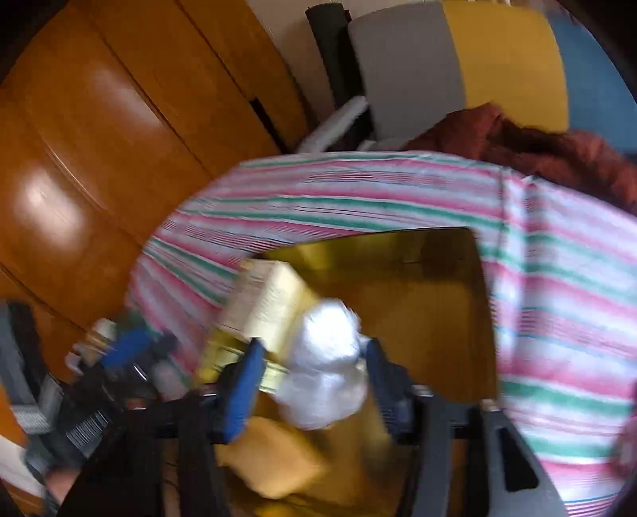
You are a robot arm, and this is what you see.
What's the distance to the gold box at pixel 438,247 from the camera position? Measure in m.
The depth is 0.220 m.
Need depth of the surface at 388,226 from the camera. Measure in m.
0.300 m from the camera.
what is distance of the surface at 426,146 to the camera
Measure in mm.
About 404 mm.
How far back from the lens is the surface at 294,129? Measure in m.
The camera is 1.105 m from the surface at 294,129.
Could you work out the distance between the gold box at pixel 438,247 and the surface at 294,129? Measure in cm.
Best guess: 117.3 cm.
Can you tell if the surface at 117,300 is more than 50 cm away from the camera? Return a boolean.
true
